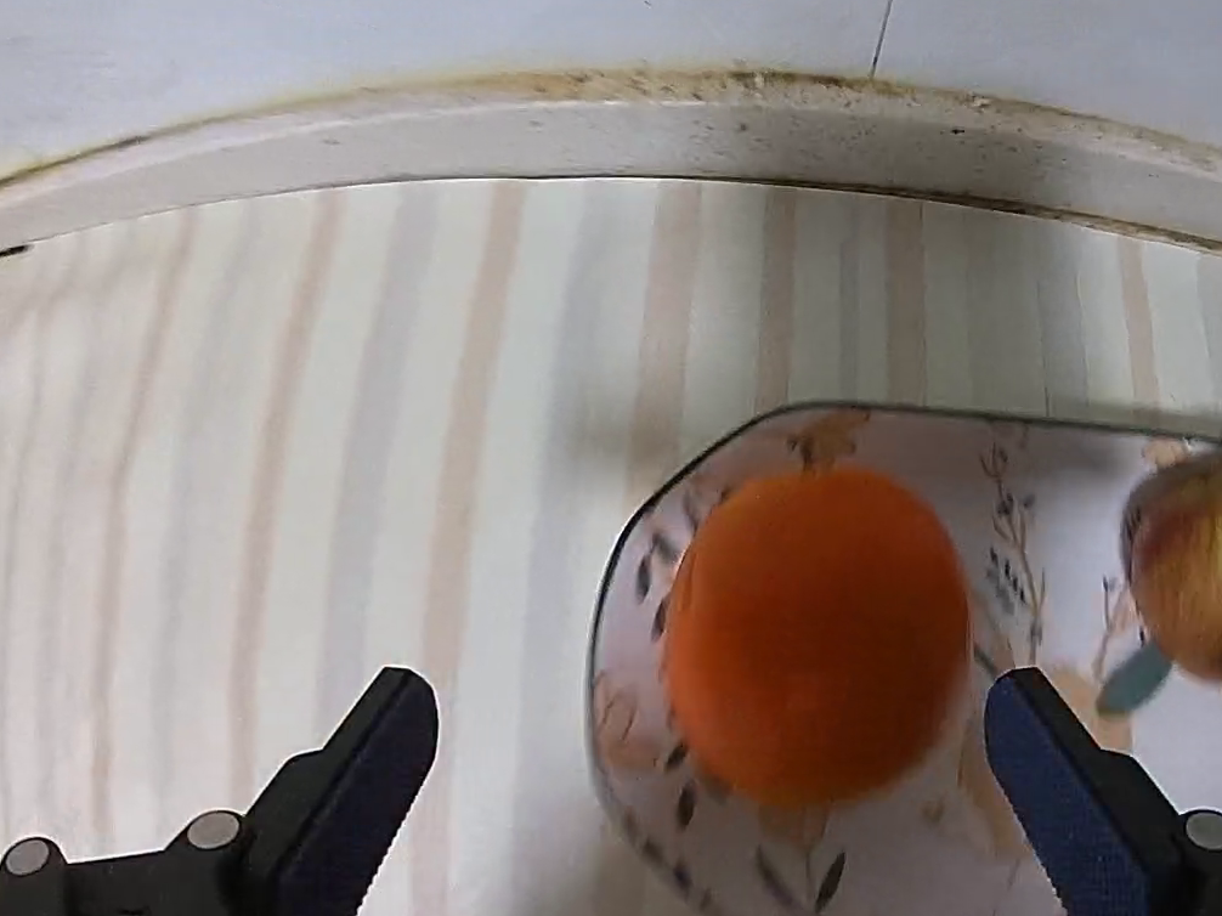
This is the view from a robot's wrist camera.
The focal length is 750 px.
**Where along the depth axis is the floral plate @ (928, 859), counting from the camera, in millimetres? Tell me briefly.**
The floral plate @ (928, 859) appears at a camera distance of 197 mm.

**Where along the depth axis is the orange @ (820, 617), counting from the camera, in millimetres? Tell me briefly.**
The orange @ (820, 617) appears at a camera distance of 149 mm.

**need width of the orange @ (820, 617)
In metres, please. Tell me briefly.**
The orange @ (820, 617) measures 0.071 m across.

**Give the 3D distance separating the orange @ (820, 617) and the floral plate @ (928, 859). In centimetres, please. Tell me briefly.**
The actual distance between the orange @ (820, 617) and the floral plate @ (928, 859) is close to 11.0 cm.

